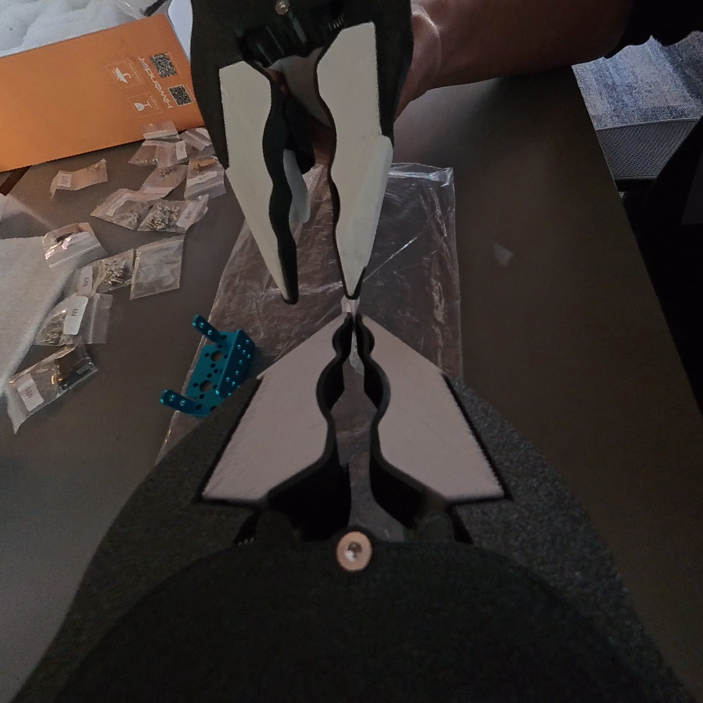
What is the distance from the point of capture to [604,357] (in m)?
0.17

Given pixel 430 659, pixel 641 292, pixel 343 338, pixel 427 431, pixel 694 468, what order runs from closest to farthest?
1. pixel 430 659
2. pixel 427 431
3. pixel 343 338
4. pixel 694 468
5. pixel 641 292

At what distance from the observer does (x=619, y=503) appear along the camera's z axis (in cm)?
14.6

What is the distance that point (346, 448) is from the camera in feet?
0.58

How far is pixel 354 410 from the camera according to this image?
185 millimetres

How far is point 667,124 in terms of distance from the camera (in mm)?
347

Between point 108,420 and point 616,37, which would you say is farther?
point 616,37

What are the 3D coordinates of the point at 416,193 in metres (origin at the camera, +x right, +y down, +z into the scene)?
(0.053, -0.129, 0.254)

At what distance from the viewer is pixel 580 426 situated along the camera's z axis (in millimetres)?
162

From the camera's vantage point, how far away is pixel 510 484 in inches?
2.59

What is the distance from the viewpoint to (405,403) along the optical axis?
8.6 centimetres

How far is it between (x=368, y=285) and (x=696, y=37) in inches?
101.36

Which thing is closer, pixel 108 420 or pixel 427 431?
pixel 427 431

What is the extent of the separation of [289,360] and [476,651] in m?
0.08

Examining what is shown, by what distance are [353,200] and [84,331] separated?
230 millimetres

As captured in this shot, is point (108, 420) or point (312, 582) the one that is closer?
point (312, 582)

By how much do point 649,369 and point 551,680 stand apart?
0.630 ft

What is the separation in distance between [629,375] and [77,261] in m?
0.41

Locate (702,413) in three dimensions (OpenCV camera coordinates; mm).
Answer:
(187, 33, 164)

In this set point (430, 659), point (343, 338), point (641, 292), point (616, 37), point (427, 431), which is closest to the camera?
point (430, 659)

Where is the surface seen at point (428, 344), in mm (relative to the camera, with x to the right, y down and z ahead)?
(48, -5, 196)

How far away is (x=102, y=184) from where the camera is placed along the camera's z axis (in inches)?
12.88

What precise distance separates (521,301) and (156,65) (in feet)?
1.26
